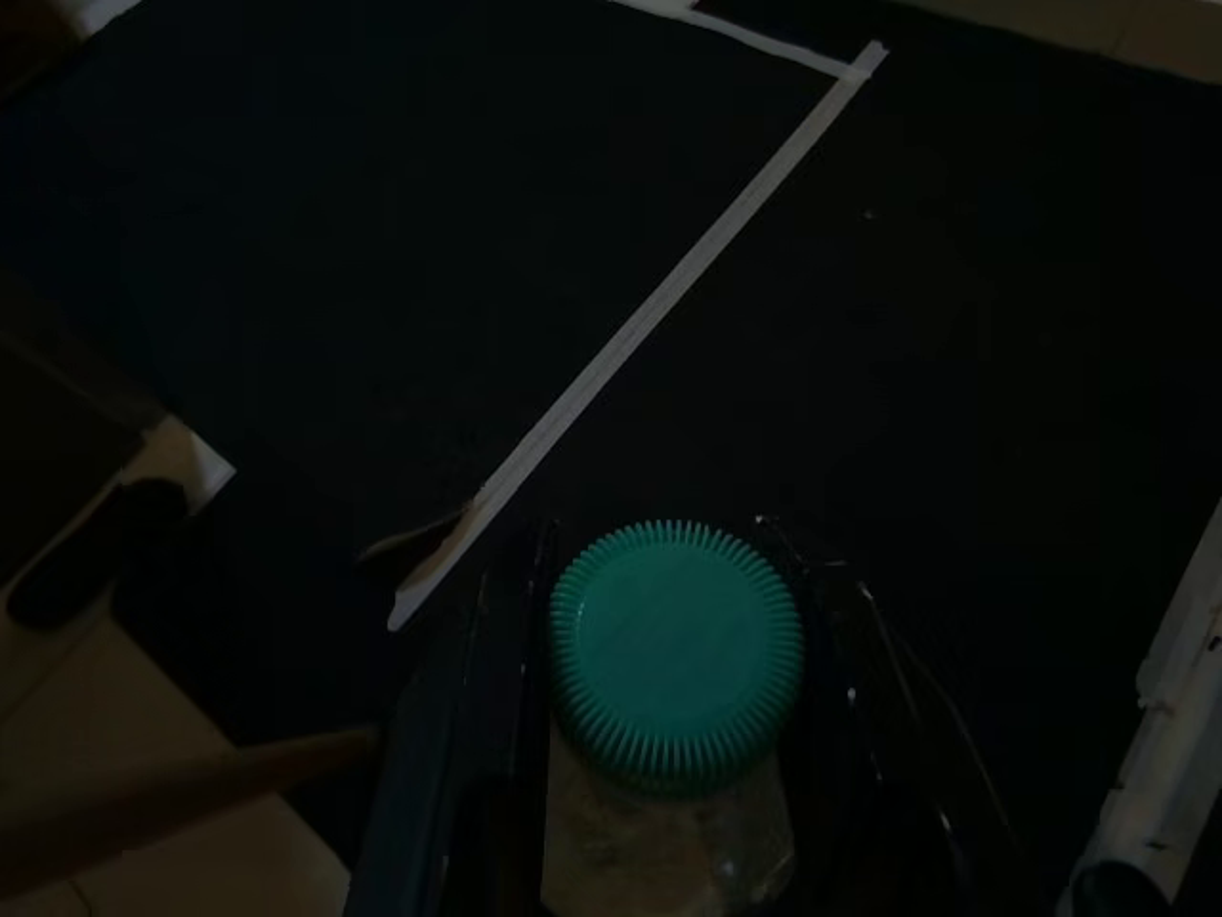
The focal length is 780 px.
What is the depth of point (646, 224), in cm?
106.3
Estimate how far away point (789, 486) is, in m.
0.86
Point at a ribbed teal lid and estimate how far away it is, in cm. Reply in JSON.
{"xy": [676, 631], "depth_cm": 7.9}
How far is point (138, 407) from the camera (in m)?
1.01
